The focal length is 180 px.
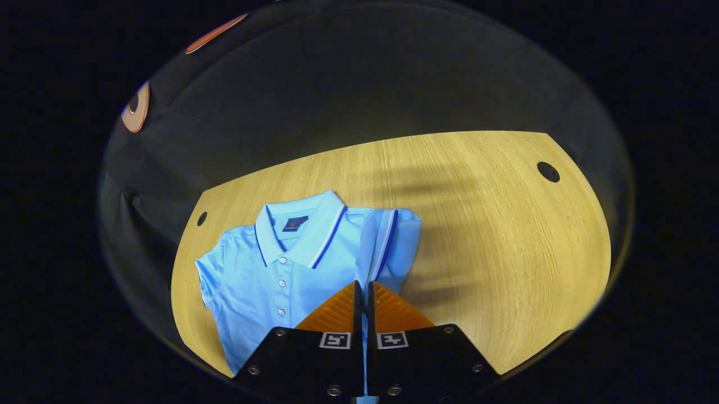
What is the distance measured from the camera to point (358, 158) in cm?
31.7

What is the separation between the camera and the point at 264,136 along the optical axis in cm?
29.4

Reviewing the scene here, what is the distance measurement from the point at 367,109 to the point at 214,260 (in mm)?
426

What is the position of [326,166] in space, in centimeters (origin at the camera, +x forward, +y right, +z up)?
(32.8, -6.4, 8.4)

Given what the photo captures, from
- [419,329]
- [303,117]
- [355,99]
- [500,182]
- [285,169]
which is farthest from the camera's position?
[285,169]

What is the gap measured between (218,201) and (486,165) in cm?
62.7

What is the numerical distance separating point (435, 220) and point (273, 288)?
0.236 m

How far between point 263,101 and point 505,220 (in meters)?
0.398

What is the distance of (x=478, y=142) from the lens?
0.853 feet

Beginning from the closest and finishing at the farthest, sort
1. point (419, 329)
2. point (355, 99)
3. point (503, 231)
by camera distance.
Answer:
point (419, 329), point (503, 231), point (355, 99)

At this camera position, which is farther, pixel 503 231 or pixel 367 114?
pixel 367 114

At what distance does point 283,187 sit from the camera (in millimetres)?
330

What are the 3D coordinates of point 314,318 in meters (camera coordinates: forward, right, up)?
(0.083, -0.026, -0.073)

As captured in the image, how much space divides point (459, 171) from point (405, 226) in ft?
0.432

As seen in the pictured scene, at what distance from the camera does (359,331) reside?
73mm

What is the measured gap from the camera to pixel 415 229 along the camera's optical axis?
0.657ft

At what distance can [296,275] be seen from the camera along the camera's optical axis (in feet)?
0.682

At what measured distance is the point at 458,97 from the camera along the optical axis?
0.207m

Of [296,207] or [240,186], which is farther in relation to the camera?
[240,186]

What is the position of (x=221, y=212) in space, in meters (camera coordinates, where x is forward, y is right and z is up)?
(0.359, -0.354, -0.017)

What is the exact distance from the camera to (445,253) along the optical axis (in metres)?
0.176

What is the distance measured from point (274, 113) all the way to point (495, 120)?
0.405m

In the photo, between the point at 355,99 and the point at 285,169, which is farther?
the point at 285,169
